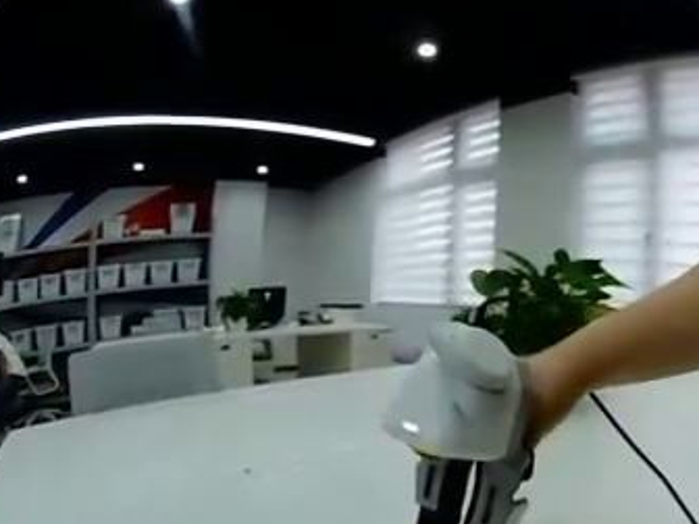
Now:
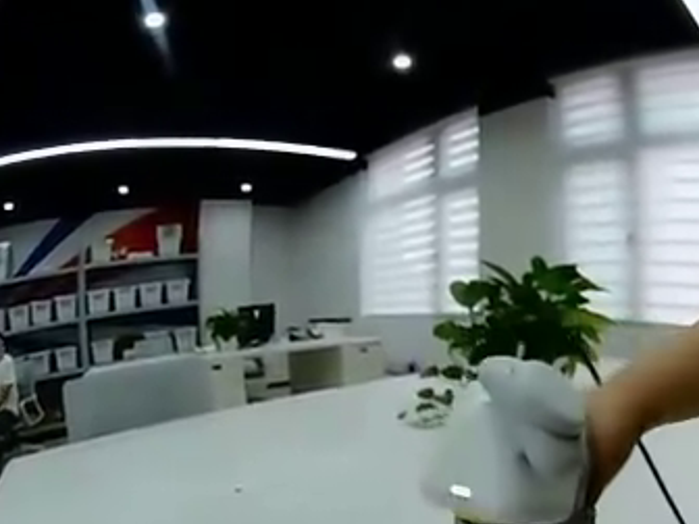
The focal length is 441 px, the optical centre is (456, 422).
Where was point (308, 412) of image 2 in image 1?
[316, 396]
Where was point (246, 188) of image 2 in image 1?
[262, 170]
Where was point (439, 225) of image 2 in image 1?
[456, 216]
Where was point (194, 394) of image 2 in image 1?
[201, 373]
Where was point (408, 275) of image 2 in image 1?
[422, 264]
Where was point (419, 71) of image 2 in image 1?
[442, 62]
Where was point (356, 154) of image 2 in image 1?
[375, 141]
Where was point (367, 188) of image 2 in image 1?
[384, 175]
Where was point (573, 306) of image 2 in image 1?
[593, 301]
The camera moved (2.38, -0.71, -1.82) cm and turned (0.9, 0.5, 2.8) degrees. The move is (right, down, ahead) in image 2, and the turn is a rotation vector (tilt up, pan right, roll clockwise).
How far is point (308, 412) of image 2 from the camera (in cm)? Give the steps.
Match in image 1: (316, 396)
Lens distortion: small
With the camera's turn undone = (316, 396) rotated by (-0.9, -0.5, -2.8) degrees = (311, 410)
Shift in x = 311 - 308 = 3 px, too small to triangulate
Depth by eye: about 105.9 cm
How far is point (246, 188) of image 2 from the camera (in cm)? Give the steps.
Match in image 1: (262, 170)
Lens distortion: too large to triangulate
Depth by eye: about 411.6 cm
